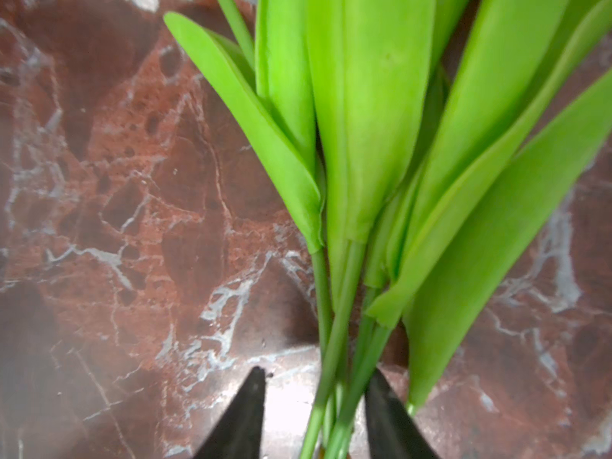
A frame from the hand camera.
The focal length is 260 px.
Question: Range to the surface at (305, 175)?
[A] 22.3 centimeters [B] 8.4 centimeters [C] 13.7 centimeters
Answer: B

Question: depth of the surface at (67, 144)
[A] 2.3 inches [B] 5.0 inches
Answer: B

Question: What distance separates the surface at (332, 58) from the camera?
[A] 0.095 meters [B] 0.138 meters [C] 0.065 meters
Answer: C

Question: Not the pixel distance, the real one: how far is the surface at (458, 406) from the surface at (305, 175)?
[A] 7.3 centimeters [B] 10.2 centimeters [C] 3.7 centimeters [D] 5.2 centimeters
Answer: B

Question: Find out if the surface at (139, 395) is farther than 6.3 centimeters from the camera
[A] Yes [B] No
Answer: A

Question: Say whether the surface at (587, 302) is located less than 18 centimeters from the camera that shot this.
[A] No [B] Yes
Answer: B

